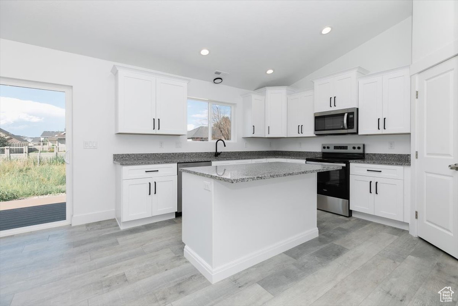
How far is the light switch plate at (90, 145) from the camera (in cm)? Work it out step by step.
Edges: (83, 144), (97, 144)
True size ~ 21.5 cm
Apparent size = 97 - 83 = 14 px
Focal length ~ 220 px
Depth = focal length * true size / apparent size = 220 * 21.5 / 14 = 337.9 cm
